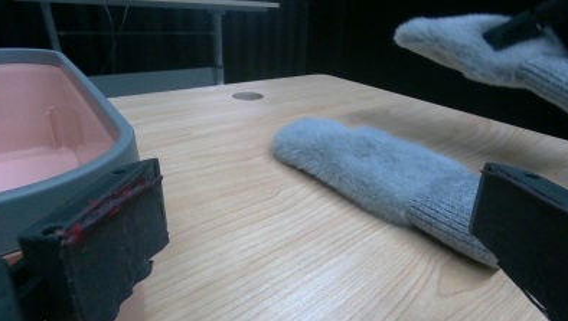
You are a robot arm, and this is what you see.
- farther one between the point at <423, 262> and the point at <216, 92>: the point at <216, 92>
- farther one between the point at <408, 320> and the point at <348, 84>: the point at <348, 84>
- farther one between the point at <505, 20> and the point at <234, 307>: the point at <505, 20>
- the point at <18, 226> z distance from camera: 8.5 cm
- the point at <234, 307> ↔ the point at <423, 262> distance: 11.4 cm
